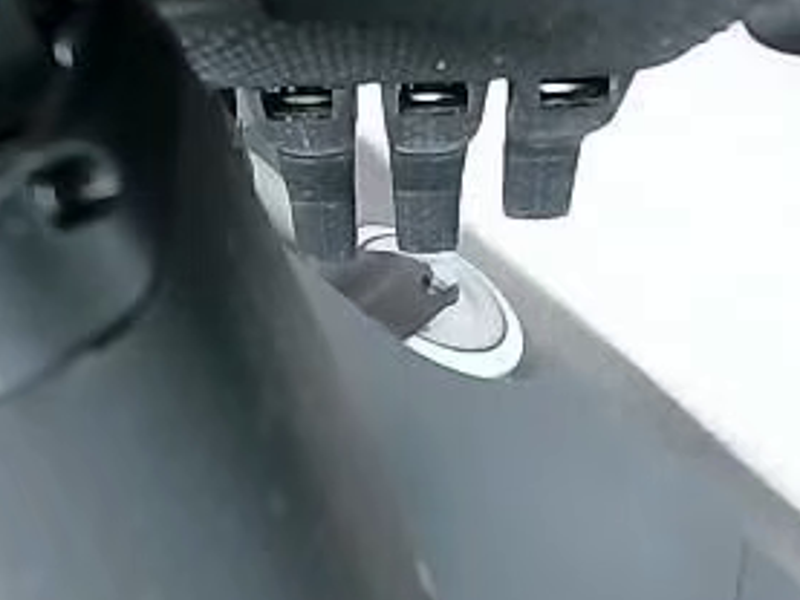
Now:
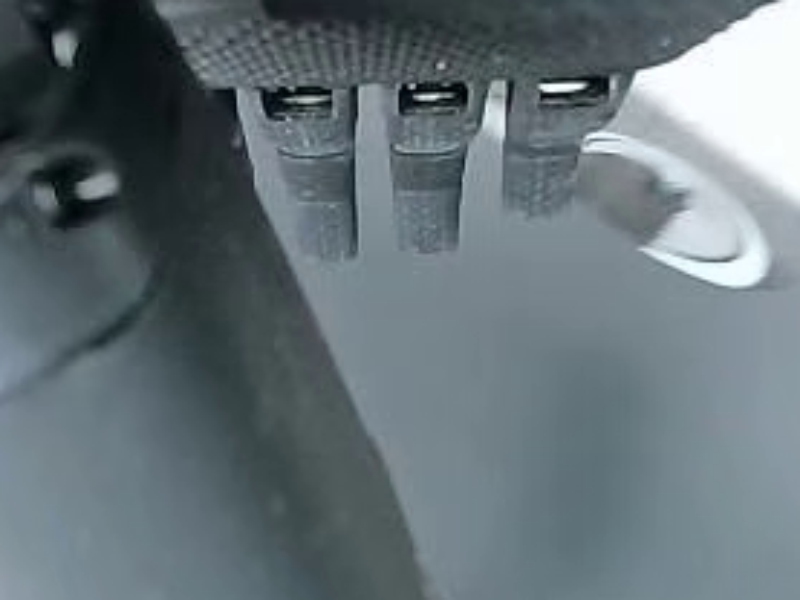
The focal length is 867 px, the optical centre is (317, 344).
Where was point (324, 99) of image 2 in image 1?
on the gripper
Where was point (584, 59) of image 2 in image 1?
on the gripper
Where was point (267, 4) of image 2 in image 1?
on the gripper
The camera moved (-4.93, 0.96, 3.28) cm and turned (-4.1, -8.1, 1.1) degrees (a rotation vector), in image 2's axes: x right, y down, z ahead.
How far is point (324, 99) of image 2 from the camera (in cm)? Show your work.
In image 1: it moves with the camera, so can't triangulate
Depth by eye ≈ 13.8 cm
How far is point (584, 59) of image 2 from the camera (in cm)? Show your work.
In image 1: it moves with the camera, so can't triangulate
Depth by eye ≈ 7.3 cm
